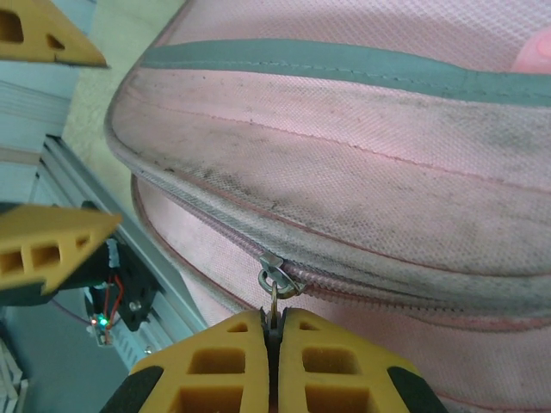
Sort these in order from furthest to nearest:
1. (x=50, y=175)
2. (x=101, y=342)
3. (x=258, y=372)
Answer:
(x=50, y=175) > (x=101, y=342) > (x=258, y=372)

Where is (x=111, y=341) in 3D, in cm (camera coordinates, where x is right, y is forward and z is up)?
(-20.5, 41.3, -16.8)

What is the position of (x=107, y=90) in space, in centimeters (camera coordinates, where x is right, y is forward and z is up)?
(-23.6, 46.4, 16.0)

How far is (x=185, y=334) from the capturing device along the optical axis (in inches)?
13.19

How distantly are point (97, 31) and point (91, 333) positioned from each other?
0.432m

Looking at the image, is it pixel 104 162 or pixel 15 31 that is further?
pixel 104 162

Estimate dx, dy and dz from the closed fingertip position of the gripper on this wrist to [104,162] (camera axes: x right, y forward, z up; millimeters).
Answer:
(-239, 367, 96)

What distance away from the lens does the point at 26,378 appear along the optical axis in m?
0.574

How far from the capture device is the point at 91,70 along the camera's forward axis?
1.634 ft

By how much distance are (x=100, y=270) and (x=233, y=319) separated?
370 millimetres

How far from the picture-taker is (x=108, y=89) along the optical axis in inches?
18.20

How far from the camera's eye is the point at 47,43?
4.73 inches

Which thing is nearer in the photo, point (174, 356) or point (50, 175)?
point (174, 356)

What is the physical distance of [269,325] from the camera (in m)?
0.081

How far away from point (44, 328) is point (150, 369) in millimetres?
629

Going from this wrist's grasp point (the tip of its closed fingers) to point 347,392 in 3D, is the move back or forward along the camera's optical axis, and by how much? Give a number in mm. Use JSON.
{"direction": "back", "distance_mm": 34}

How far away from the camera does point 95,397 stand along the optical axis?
43.9 centimetres

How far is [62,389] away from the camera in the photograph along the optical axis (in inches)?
19.58

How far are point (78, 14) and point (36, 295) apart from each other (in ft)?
1.854

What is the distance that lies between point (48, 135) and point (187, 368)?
67.0 cm

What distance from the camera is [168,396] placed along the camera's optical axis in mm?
55

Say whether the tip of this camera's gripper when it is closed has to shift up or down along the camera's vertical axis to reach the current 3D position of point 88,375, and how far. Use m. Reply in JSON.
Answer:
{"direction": "down", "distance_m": 0.196}

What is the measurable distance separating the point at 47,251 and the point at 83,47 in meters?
0.089

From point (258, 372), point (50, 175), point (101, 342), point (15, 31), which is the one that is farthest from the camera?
point (50, 175)

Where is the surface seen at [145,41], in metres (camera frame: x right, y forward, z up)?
(-0.161, 0.408, 0.201)

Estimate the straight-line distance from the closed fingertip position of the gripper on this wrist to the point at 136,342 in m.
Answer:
0.359

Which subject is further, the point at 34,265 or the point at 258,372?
the point at 34,265
